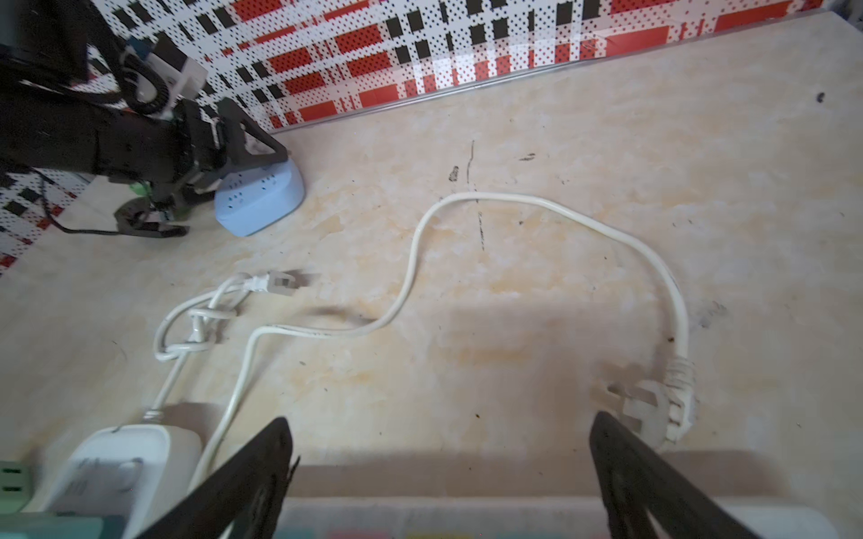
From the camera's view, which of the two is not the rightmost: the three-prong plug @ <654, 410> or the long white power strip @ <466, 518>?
the long white power strip
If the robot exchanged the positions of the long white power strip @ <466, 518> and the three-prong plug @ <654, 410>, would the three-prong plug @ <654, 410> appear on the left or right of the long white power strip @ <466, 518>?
left
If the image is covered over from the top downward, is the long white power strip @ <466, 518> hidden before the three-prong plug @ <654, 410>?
no
